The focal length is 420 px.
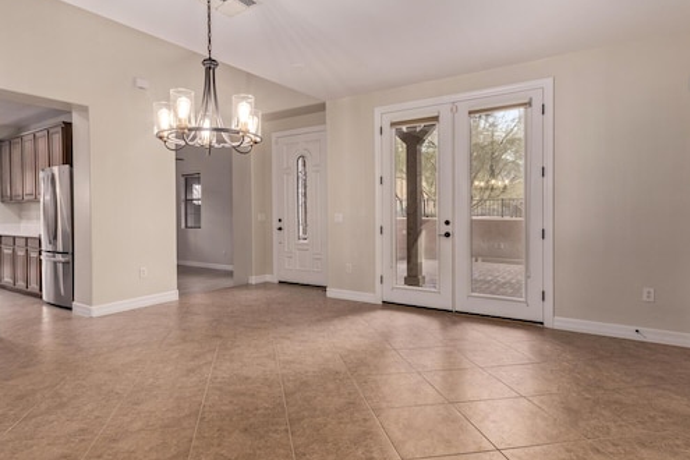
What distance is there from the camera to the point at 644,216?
3.99 m

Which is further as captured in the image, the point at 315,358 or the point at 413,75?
the point at 413,75

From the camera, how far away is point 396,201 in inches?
212

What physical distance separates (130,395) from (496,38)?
161 inches

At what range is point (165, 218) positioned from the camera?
549cm

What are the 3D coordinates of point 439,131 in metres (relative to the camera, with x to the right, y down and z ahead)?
(1.11, -1.17, 5.02)

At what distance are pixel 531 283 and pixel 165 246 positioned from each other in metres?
4.47

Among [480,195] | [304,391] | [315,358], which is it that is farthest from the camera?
[480,195]

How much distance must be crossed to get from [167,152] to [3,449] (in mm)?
4042

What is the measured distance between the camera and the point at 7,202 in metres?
7.00

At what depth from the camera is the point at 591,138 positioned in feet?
13.7

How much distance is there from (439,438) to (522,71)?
3802 millimetres

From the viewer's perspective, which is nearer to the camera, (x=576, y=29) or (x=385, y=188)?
(x=576, y=29)

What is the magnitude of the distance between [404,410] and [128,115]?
460 centimetres

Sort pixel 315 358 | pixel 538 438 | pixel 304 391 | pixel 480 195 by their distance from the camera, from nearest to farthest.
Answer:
pixel 538 438 → pixel 304 391 → pixel 315 358 → pixel 480 195

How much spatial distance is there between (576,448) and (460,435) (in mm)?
561

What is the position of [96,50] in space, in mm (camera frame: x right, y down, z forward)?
(-2865, -2069, 4645)

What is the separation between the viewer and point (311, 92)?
5.47 meters

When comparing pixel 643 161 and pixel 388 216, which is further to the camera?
pixel 388 216

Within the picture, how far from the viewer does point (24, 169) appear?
6.28 m

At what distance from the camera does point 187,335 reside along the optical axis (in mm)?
4104

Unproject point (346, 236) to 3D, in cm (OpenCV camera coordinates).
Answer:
(1, 8, 583)

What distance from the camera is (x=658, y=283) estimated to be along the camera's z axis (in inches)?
156
